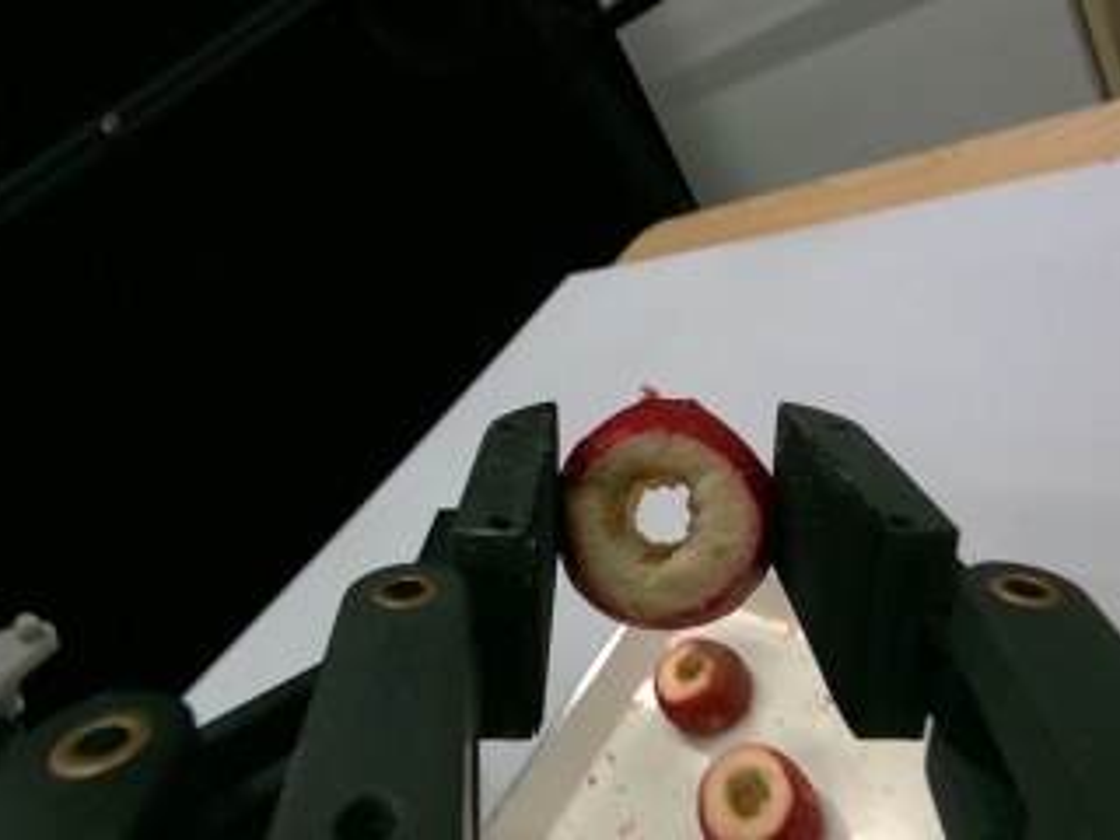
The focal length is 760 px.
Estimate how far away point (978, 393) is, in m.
0.271
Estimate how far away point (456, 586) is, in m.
0.068
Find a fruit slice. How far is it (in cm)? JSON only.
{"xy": [666, 586], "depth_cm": 8.2}
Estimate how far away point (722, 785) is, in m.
0.192
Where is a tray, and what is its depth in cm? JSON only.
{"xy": [610, 778], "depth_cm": 24.1}
